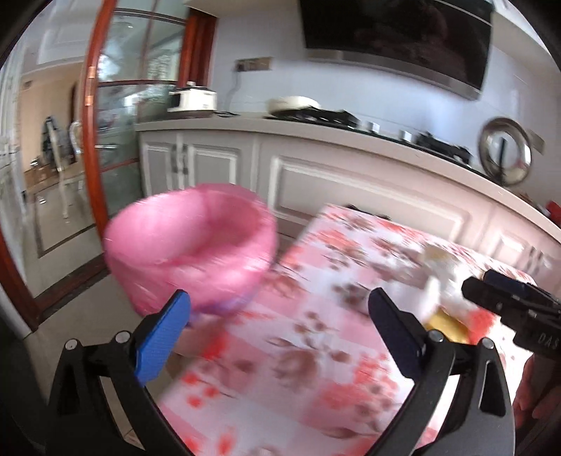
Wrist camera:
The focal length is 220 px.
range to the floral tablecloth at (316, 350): 8.2 inches.
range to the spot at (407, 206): 20.2 inches.
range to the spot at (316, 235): 16.5 inches.
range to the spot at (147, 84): 36.1 inches.
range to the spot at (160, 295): 7.8 inches.
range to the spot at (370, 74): 31.6 inches.
